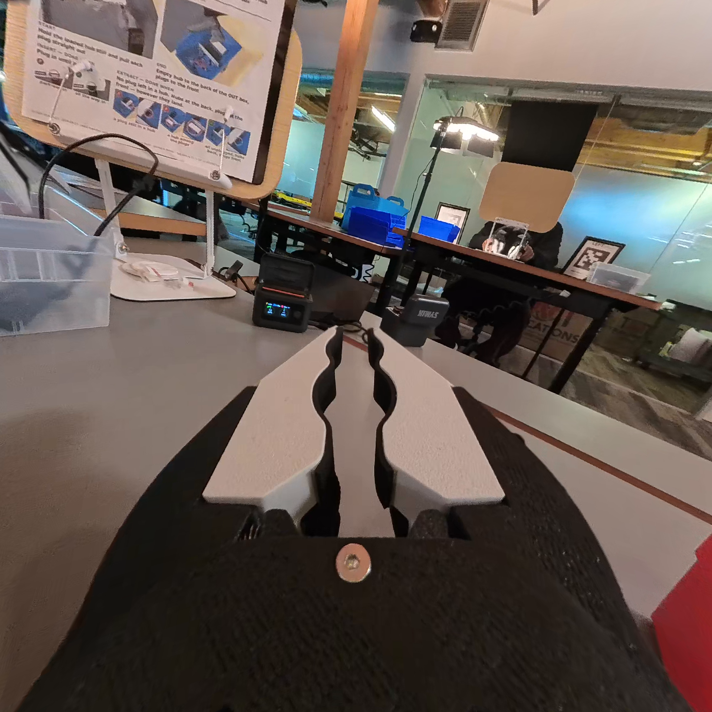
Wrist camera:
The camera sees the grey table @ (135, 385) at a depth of 24.4 cm.
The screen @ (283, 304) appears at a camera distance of 39.8 cm.
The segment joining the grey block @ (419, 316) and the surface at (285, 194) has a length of 476.8 cm.
